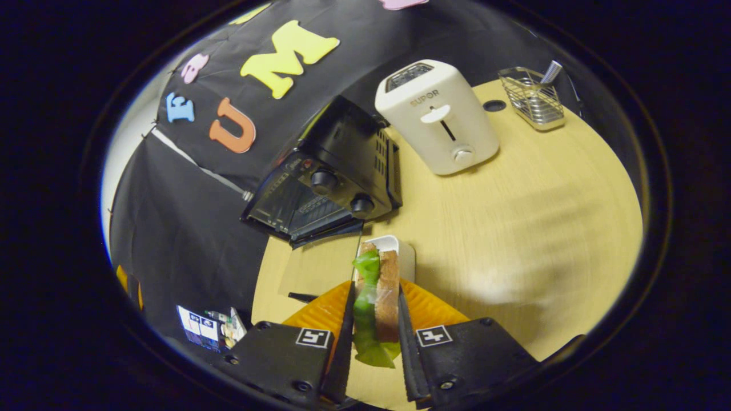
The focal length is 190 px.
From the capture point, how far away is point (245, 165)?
0.84 metres

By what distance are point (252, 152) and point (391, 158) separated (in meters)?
0.80

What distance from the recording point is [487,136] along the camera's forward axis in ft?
0.65

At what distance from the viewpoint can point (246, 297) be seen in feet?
3.39

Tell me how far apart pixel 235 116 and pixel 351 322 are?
3.235 feet

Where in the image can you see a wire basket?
[532, 98]

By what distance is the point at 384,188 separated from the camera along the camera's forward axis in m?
0.28

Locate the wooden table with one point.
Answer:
[531,228]

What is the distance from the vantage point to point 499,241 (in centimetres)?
17.9

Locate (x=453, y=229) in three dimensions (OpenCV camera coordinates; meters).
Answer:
(0.119, 0.032, 0.236)

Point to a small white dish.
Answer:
(400,251)

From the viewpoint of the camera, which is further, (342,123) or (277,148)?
(277,148)

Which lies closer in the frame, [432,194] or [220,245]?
[432,194]

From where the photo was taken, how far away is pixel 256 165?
0.83m

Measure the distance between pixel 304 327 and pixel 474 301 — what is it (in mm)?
188

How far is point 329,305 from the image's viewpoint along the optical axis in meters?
0.10

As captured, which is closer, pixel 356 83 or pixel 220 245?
pixel 356 83

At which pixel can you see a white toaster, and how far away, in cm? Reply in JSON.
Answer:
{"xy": [440, 117], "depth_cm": 17.4}

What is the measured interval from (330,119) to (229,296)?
1526 millimetres

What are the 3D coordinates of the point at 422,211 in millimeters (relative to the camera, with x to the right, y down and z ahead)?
(88, 3, 293)

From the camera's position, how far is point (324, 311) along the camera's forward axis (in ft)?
0.30
